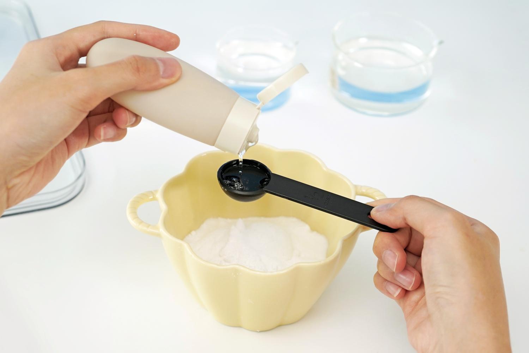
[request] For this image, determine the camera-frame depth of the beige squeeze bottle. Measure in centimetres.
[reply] 51.0 cm
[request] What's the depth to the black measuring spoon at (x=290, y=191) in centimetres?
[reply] 53.0 cm
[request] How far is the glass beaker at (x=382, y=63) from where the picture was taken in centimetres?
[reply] 79.1 cm
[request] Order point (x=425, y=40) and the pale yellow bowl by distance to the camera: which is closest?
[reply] the pale yellow bowl
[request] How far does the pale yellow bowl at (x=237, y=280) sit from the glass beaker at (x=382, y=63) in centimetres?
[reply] 36.3 cm
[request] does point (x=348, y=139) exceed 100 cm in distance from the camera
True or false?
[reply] false
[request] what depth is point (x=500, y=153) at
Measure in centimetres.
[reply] 72.5 cm
